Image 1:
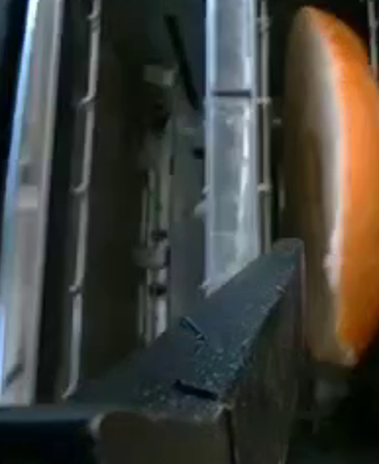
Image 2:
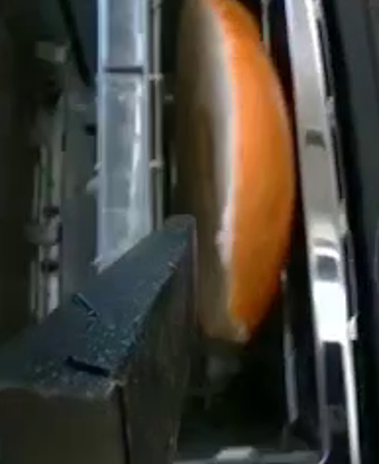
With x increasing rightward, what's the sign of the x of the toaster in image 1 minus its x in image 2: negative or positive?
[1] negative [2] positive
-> 2
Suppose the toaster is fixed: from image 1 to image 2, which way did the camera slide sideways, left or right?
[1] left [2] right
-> 2
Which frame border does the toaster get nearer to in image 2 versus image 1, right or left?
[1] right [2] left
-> 2
